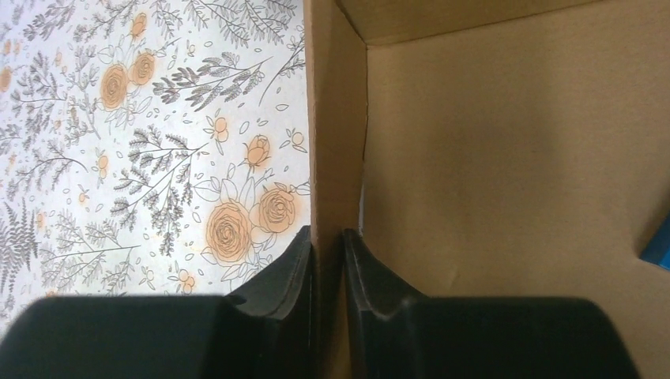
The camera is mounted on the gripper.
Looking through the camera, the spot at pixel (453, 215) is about 155 mm away.
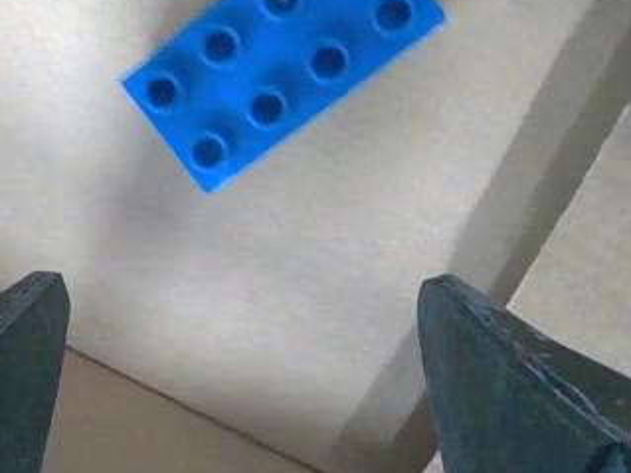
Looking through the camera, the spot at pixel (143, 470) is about 203 mm away.
